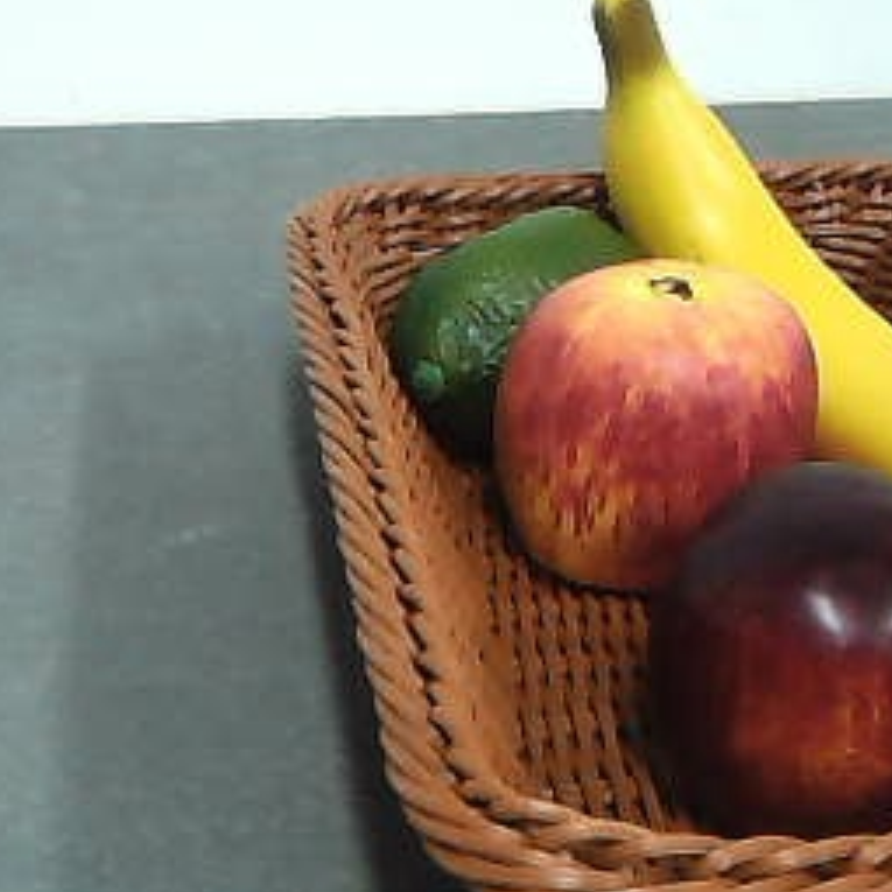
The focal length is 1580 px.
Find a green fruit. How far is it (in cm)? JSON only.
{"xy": [456, 320], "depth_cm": 39.3}
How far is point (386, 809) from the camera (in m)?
0.314
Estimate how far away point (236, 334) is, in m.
0.510
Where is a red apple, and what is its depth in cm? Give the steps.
Pixel: (659, 386)
Endpoints: (512, 518), (772, 290)
Size in pixels = √((772 − 512)² + (518 − 290)²) = 346 px
Actual size ≈ 7.4 cm
Depth = focal length × actual size ÷ size in pixels = 1580 × 7.4 ÷ 346 = 33.8 cm
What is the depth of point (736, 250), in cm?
39.9
